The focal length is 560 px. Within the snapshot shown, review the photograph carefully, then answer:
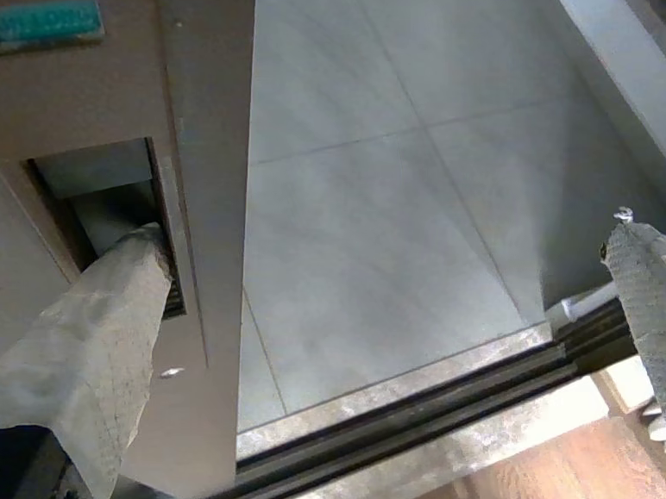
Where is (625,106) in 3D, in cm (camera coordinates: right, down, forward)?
(84.2, -41.2, 161.0)

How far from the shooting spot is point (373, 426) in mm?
1199

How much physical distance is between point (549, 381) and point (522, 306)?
0.202 metres

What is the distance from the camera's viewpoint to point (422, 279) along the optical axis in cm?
137.0

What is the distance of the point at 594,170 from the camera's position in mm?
1574

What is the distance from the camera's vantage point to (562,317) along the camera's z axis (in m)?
1.284

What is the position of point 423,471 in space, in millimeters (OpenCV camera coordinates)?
(189, 465, 1153)

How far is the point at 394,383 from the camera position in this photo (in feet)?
4.152

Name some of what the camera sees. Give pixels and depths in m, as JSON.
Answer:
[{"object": "floor track", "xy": [393, 433], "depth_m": 1.197}]

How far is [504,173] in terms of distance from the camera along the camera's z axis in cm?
152.8

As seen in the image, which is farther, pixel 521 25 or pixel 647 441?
pixel 521 25

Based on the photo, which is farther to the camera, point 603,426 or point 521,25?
point 521,25

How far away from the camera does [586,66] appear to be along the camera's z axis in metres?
1.698

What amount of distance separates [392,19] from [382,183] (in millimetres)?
569

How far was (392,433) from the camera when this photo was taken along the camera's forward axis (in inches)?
47.11

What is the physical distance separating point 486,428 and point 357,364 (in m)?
0.312

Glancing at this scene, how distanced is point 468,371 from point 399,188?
493 mm
